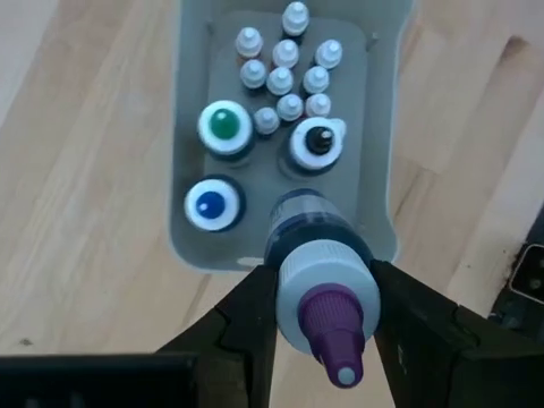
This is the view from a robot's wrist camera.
d(the surface at column 8, row 230, the surface at column 542, row 306) = 17 inches
d(the surface at column 524, row 176, the surface at column 266, row 31) = 10 inches
d(the surface at column 178, row 175, the surface at column 252, row 186) = 3 inches
